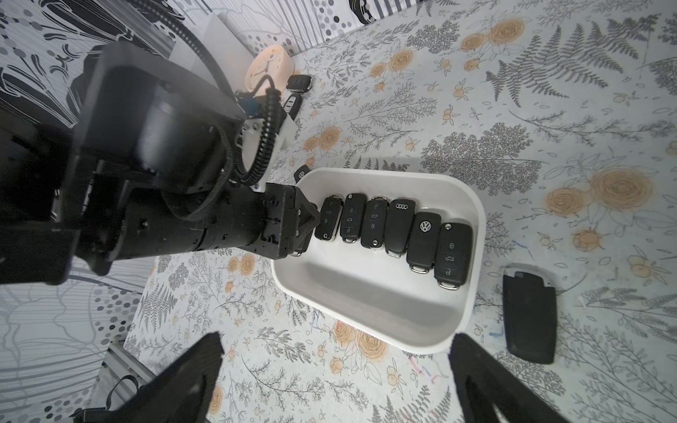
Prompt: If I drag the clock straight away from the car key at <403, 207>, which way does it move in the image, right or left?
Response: left

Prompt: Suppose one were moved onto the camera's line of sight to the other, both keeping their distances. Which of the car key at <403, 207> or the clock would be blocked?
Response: the clock

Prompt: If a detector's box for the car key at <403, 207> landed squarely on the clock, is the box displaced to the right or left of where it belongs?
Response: left

